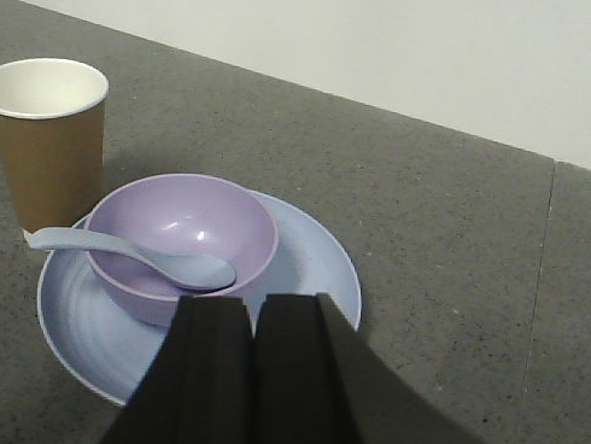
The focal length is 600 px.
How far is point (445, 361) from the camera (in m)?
0.42
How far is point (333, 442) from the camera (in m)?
0.08
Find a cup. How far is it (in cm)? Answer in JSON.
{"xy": [42, 103], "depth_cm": 46.8}
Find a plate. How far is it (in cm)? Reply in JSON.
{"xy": [101, 344], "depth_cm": 39.2}
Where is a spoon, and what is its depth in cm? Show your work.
Position in the image: (200, 272)
Edge pixels: (29, 236), (234, 279)
Size in pixels = sqrt((234 - 29)**2 + (279 - 236)**2) = 209 px
Real size ~ 14.9 cm
Depth = focal length * real size / size in pixels = 600 * 14.9 / 209 = 42.8 cm
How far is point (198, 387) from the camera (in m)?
0.09
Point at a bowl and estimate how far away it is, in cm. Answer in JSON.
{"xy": [176, 211], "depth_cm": 47.2}
